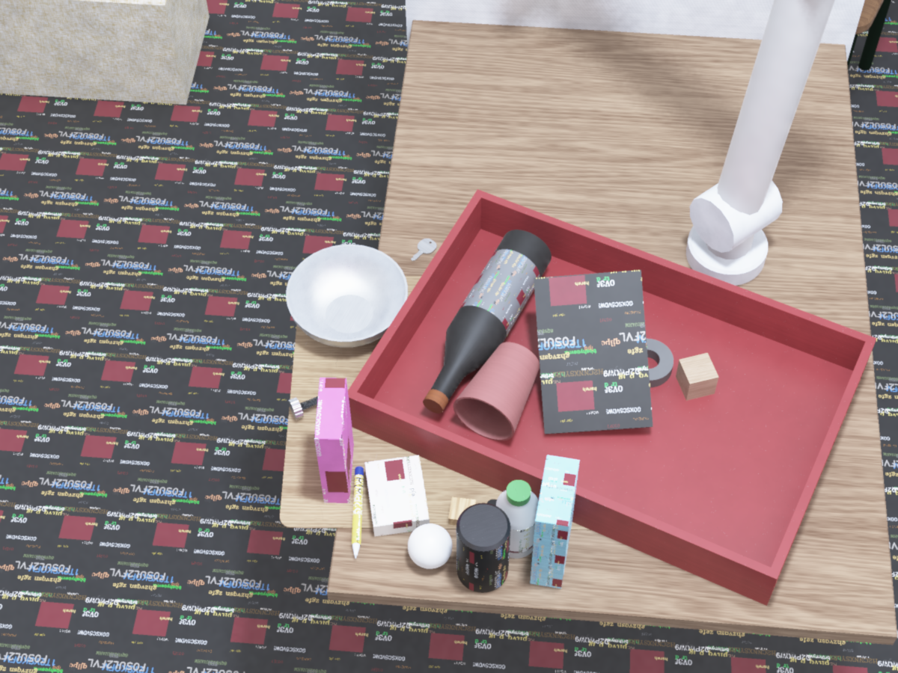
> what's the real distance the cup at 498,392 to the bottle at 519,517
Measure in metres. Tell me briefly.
It comes to 0.19 metres.
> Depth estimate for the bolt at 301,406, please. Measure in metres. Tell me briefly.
2.05 metres.
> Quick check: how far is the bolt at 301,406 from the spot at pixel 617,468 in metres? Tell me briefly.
0.43 metres
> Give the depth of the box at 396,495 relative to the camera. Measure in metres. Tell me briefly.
It's about 1.96 metres away.
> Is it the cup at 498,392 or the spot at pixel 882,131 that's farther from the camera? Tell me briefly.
My answer is the spot at pixel 882,131.
